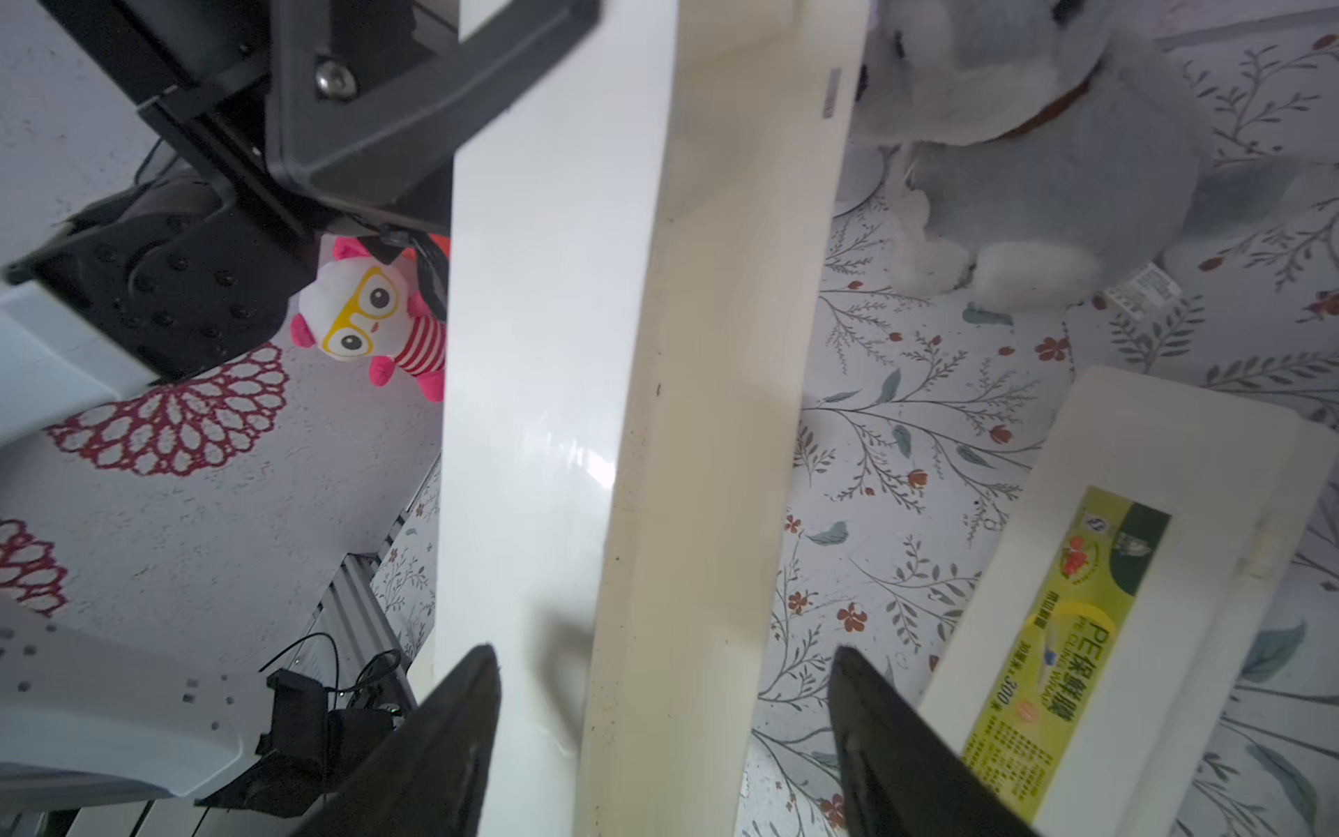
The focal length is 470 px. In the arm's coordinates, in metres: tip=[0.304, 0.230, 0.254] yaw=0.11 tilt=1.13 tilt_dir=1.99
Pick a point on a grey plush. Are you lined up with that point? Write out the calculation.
Grey plush: at (1049, 145)
Spot straight below the gripper: (898, 716)
Gap right in the picture ~ 0.147 m
Gap up in the picture ~ 0.222 m
Picture right, in the arm's axes = (cos(yaw), sin(yaw)) = (cos(0.11), sin(0.11)) = (0.994, 0.110)
Picture up, in the arm's axes = (-sin(yaw), cos(yaw)) = (-0.110, 0.994)
Move = gap right * picture right + gap up * picture up = 0.147 * (0.994, 0.110) + 0.222 * (-0.110, 0.994) = (0.122, 0.237) m
New position = tip + move = (0.304, 0.230) + (0.122, 0.237) = (0.426, 0.467) m
Length of the move = sqrt(0.122**2 + 0.237**2) = 0.267 m
Lined up (within 0.02 m)? 0.267 >= 0.02, so no
